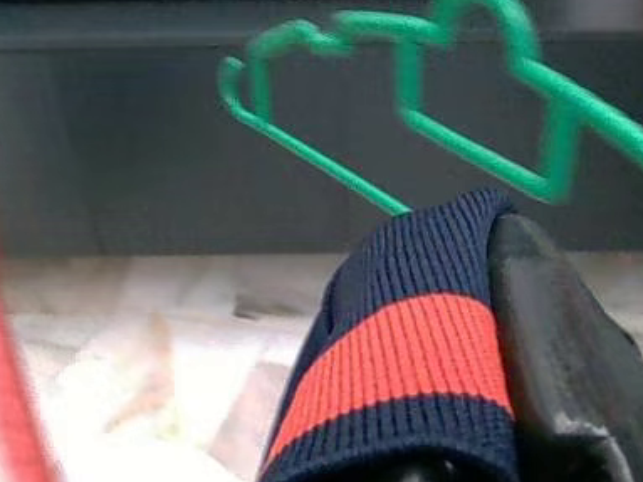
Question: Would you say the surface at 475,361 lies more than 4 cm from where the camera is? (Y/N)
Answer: Y.

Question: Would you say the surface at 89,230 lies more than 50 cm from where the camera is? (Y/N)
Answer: Y.

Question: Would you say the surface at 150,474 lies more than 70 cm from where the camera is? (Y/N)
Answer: Y.

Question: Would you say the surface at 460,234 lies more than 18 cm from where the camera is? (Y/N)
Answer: N.

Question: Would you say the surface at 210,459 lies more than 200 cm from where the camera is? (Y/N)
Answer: N.

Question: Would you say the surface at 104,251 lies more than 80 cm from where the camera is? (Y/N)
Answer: Y.

